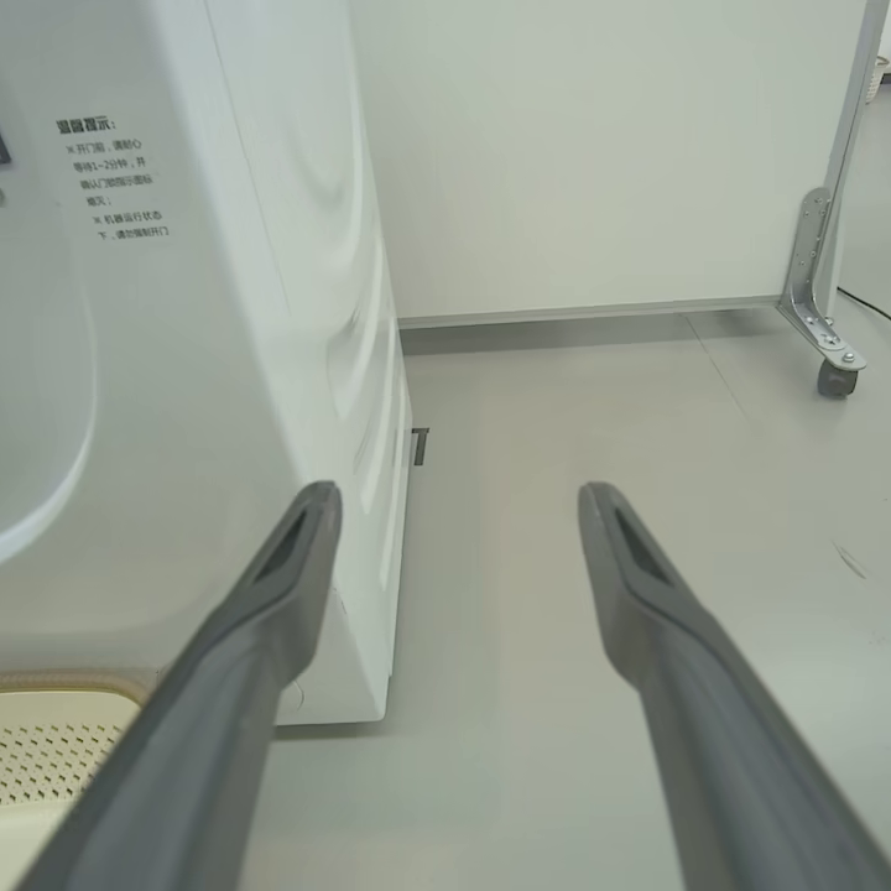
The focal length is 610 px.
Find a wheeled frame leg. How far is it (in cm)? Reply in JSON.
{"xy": [801, 307], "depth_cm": 85.5}
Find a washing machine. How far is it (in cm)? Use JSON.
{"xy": [20, 317], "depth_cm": 27.1}
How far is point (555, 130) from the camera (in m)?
0.73
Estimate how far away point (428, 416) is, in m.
0.83
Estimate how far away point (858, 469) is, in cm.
67.9
